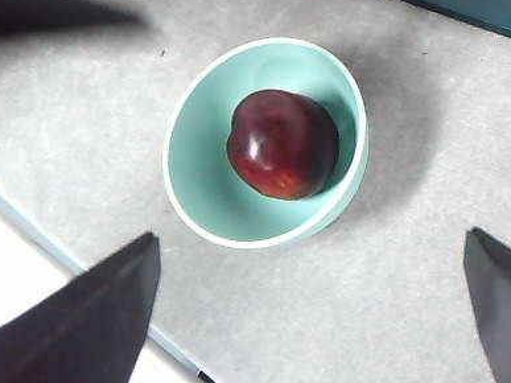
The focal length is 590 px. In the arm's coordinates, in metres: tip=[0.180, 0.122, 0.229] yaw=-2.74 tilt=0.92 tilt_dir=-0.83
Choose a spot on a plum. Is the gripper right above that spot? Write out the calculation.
Plum: at (281, 143)
Spot straight below the gripper: (480, 349)
Error right in the image ≈ -0.080 m
Error up in the image ≈ 0.097 m
Image right, in the arm's axes = (cos(yaw), sin(yaw)) = (cos(-2.74), sin(-2.74)) = (-0.920, -0.391)
Image up, in the arm's axes = (-sin(yaw), cos(yaw)) = (0.391, -0.920)
Move = error right × image right + error up × image up = -0.080 × (-0.920, -0.391) + 0.097 × (0.391, -0.920) = (0.112, -0.058) m
New position = tip + move = (0.180, 0.122) + (0.112, -0.058) = (0.292, 0.064) m
Distance to move = √(0.112² + (-0.058)²) = 0.126 m
Lined up (within 0.02 m)? 0.126 ≥ 0.02, so no
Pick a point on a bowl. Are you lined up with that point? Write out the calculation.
Bowl: at (197, 168)
Spot straight below the gripper: (480, 349)
Error right in the image ≈ -0.145 m
Error up in the image ≈ 0.099 m
Image right, in the arm's axes = (cos(yaw), sin(yaw)) = (cos(-2.74), sin(-2.74)) = (-0.920, -0.391)
Image up, in the arm's axes = (-sin(yaw), cos(yaw)) = (0.391, -0.920)
Move = error right × image right + error up × image up = -0.145 × (-0.920, -0.391) + 0.099 × (0.391, -0.920) = (0.172, -0.034) m
New position = tip + move = (0.180, 0.122) + (0.172, -0.034) = (0.352, 0.088) m
Distance to move = √(0.172² + (-0.034)²) = 0.175 m
Lined up (within 0.02 m)? 0.175 ≥ 0.02, so no
